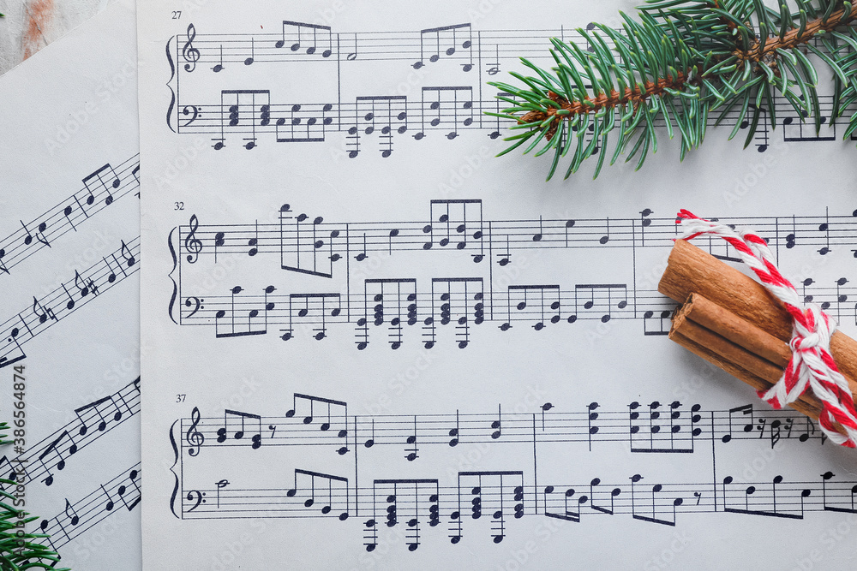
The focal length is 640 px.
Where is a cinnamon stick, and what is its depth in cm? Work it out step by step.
Position in the image: (734, 343)
Edge pixels: (681, 307), (820, 401)
Span in the image = sqrt((820 - 681)^2 + (401 - 307)^2) = 168 px
True span: about 3.7 cm
Distance = focal length * true span / span in the image = 640 * 3.7 / 168 = 14.1 cm
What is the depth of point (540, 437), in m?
0.15
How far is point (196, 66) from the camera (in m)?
0.15
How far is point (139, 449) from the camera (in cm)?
15.3
